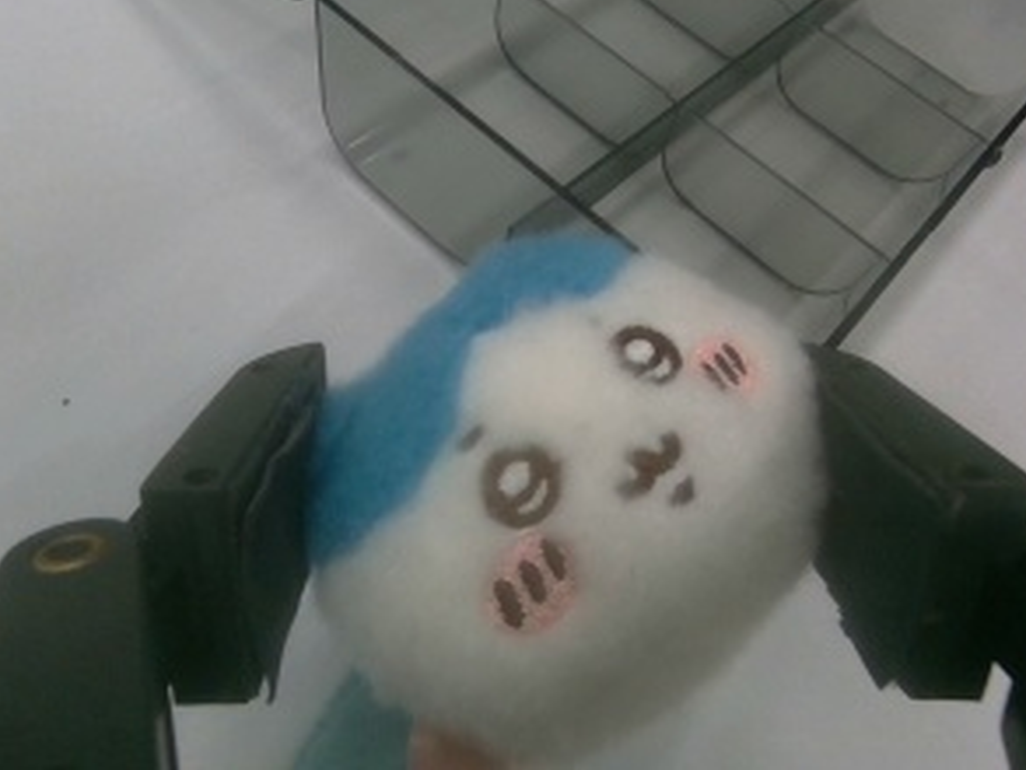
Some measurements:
Prompt: The small round plush toy at pixel (x=572, y=491) width?
A) 12.2 cm
B) 5.7 cm
C) 56.1 cm
D) 26.1 cm
Response: B)

